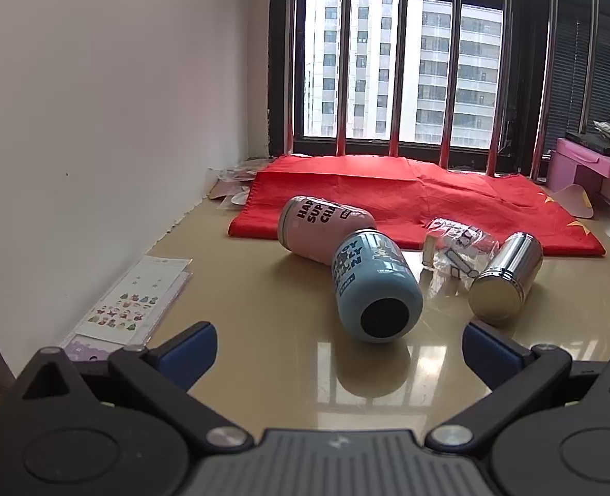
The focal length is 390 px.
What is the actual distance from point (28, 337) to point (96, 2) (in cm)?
36.2

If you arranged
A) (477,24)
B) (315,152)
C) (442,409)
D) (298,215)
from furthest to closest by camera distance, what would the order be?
(315,152)
(477,24)
(298,215)
(442,409)

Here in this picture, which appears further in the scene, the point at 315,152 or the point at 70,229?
the point at 315,152

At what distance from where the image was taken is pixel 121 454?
0.173 ft

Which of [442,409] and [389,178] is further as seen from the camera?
[389,178]

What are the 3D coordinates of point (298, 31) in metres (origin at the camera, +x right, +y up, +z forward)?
(-0.026, 0.557, 0.890)

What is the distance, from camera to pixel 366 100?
89.4 cm

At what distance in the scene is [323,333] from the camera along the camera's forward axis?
0.385 metres

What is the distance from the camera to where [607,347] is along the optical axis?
32.4 cm

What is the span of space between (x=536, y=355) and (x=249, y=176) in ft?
2.404

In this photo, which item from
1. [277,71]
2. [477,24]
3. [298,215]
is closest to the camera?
[298,215]

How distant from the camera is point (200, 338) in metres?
0.124

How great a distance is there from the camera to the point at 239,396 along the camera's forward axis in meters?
0.310

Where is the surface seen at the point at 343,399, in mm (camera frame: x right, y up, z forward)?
(31, -127, 307)

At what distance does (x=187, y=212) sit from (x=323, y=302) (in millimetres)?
358

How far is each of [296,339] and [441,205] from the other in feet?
1.314

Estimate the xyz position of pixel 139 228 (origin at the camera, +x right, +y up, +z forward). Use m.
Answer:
(-0.238, 0.025, 0.519)

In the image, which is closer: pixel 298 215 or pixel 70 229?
pixel 70 229

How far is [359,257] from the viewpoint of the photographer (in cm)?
36.8

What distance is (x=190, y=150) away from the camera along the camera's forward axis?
2.185 feet

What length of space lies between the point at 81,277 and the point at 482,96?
0.921 metres

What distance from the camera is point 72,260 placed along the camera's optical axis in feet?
1.215

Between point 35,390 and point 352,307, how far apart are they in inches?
11.45
